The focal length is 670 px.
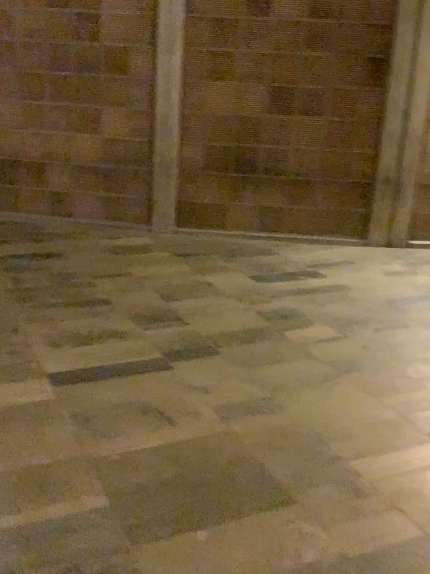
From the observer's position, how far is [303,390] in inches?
124

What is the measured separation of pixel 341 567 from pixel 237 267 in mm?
3028

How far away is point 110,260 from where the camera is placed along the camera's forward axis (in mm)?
4917

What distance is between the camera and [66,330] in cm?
370

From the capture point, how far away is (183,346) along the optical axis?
3594mm

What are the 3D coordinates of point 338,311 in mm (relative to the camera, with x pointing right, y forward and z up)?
(763, 4201, -150)

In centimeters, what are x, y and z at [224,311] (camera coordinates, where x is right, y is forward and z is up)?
(6, 410, -15)

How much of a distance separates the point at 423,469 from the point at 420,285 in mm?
2398

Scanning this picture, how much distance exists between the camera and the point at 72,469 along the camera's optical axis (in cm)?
245

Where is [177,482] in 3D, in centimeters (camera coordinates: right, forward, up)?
(-13, 242, -69)

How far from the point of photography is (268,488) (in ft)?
7.92

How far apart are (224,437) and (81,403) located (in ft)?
2.15

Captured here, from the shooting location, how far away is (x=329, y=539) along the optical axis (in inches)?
85.5

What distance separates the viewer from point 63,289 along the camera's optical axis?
431 centimetres

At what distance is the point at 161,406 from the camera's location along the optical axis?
9.68 ft
